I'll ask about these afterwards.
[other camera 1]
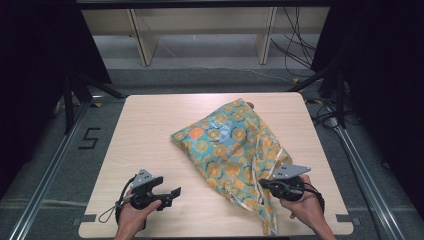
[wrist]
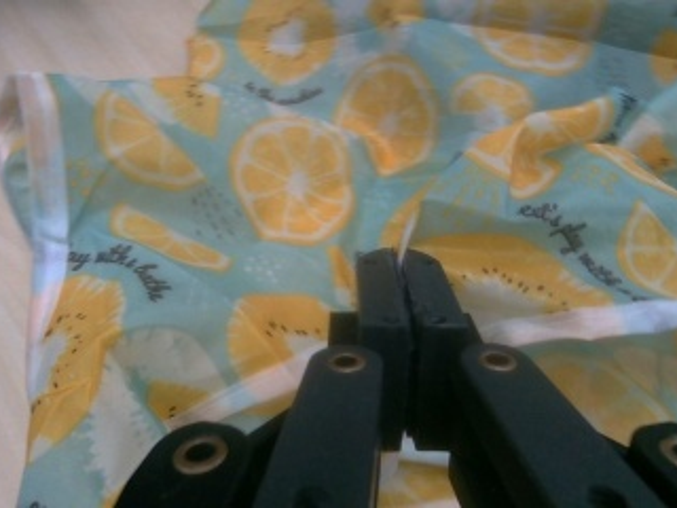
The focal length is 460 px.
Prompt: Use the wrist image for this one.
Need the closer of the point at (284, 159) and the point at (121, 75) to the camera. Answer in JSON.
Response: {"answer": "point at (284, 159)"}

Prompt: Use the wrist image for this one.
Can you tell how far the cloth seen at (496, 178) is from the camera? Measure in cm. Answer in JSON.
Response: {"answer_cm": 16.9}

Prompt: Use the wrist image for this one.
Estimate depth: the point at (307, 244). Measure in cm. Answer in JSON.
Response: {"answer_cm": 17.4}

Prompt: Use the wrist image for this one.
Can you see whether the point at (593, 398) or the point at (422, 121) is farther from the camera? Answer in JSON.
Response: {"answer": "point at (422, 121)"}

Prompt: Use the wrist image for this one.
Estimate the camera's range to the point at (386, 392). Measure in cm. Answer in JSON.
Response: {"answer_cm": 7.8}

